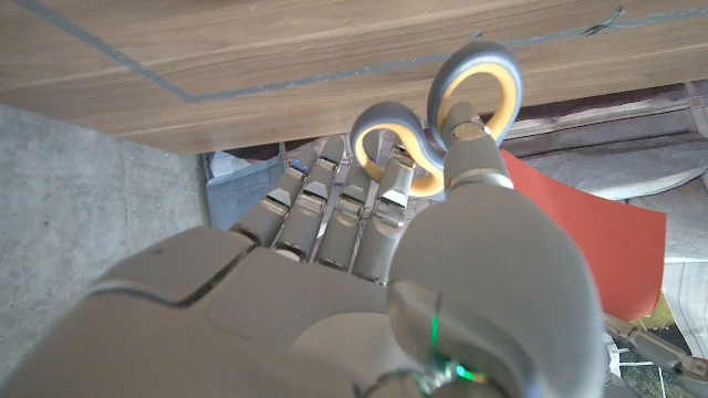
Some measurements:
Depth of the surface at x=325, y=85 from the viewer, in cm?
39 cm
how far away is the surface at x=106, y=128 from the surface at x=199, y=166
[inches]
10 in
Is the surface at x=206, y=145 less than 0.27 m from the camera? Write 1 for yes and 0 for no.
0
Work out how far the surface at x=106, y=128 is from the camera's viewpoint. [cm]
44 cm
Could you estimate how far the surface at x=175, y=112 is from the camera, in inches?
16 in
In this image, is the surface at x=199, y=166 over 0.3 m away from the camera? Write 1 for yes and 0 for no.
1
